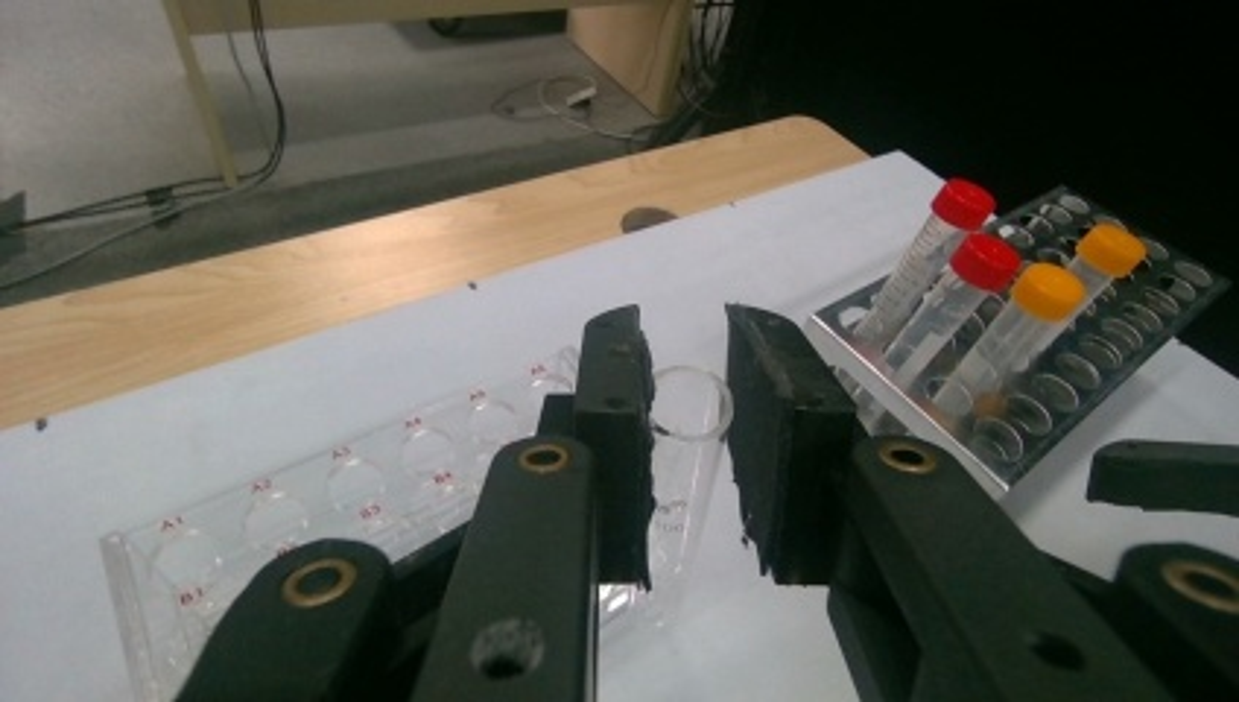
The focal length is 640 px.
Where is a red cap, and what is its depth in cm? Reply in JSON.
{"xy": [965, 203], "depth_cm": 24.5}
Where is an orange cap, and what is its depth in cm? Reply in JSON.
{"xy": [1047, 291], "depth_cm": 22.4}
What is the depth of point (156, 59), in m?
1.77
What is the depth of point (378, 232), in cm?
40.9
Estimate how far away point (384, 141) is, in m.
1.66
